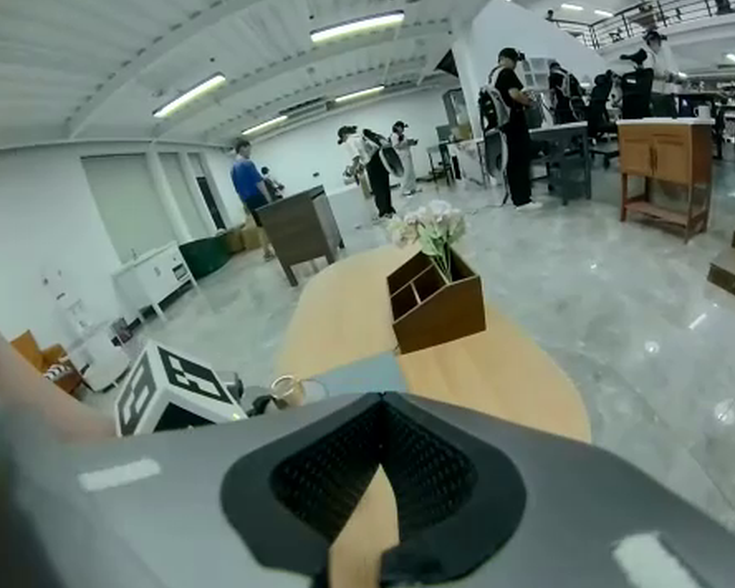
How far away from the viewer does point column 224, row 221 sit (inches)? Roughly 185.6 in.
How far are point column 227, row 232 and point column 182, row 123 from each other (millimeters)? Around 2081 mm.
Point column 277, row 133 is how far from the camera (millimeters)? Roughly 4247 mm.
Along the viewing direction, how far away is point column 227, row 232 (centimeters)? Somewhere near 427.1 cm.
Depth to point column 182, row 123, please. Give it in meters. Roughly 3.111 m.
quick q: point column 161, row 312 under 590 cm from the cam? yes
